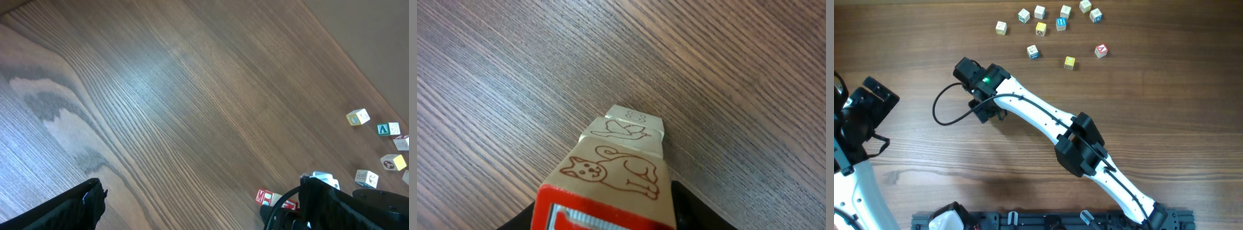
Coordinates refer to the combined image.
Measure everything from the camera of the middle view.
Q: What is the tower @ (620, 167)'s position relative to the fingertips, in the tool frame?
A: 1 millimetre right, then 30 millimetres up, then 21 millimetres back
